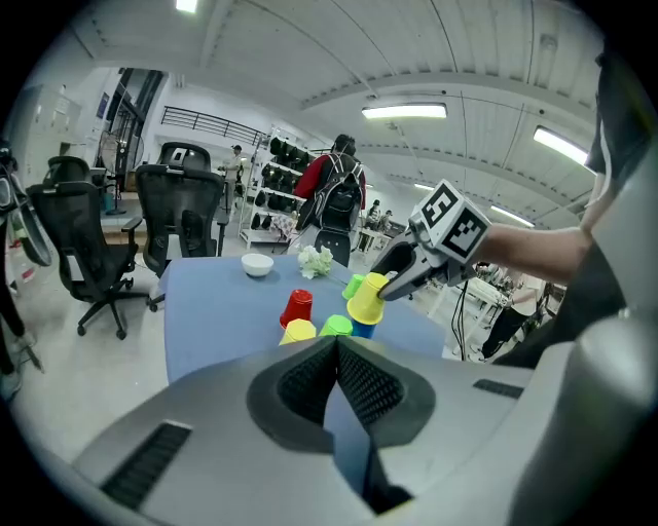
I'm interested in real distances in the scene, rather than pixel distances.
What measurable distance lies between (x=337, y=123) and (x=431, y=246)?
3919 mm

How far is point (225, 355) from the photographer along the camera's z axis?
8.17 inches

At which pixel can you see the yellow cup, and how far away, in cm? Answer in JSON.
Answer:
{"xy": [367, 297], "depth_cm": 25.7}

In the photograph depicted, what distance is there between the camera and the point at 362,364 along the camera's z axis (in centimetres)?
7.8

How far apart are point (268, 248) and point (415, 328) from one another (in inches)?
106.78

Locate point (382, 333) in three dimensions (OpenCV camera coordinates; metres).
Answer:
(0.138, 0.201, 0.393)

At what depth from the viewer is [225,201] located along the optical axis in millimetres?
3083

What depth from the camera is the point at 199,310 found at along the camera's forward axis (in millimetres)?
264

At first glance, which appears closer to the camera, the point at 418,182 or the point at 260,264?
the point at 260,264

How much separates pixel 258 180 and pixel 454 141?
3.396 metres

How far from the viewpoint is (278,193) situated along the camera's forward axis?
7.870ft

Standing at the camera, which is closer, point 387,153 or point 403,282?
point 403,282

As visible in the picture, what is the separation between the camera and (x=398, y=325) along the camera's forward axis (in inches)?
17.61

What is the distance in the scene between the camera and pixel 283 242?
3.041m

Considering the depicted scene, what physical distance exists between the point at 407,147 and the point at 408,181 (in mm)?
1666

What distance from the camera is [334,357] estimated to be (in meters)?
0.098

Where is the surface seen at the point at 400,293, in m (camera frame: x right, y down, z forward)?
(0.105, 0.051, 0.226)

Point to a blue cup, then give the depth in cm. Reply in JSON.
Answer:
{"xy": [363, 330], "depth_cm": 27.3}

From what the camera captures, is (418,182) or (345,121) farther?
(418,182)
